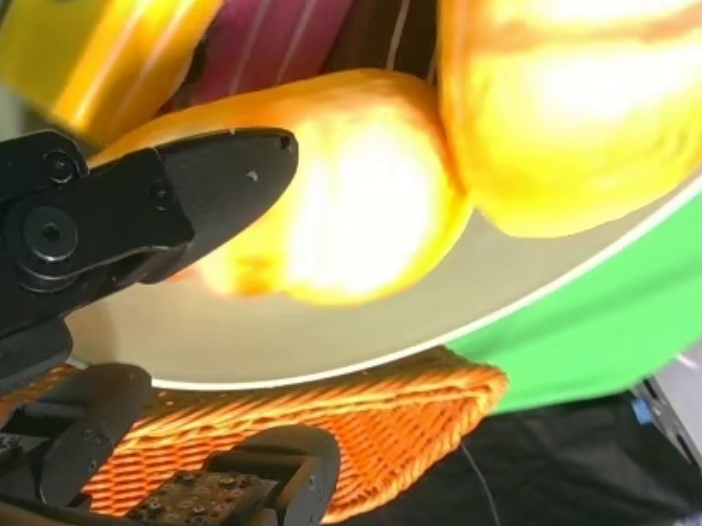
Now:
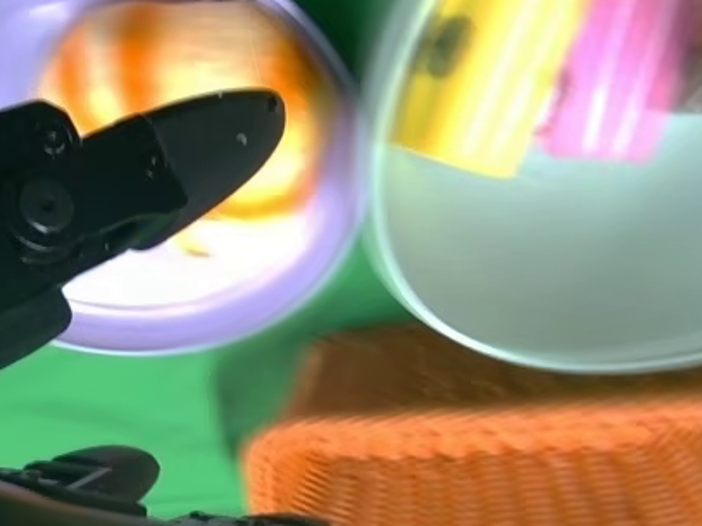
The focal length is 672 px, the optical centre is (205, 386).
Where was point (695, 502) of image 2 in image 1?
[360, 452]
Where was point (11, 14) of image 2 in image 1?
out of view
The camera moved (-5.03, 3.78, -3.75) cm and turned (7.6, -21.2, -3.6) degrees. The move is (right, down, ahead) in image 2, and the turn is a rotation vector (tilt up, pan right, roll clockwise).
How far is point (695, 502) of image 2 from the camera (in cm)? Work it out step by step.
Match in image 1: (360, 452)
Lens distortion: too large to triangulate
Estimated depth ≈ 40.5 cm
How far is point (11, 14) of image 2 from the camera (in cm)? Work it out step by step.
Match in image 1: out of view, so can't triangulate
Estimated depth ≈ 22.3 cm
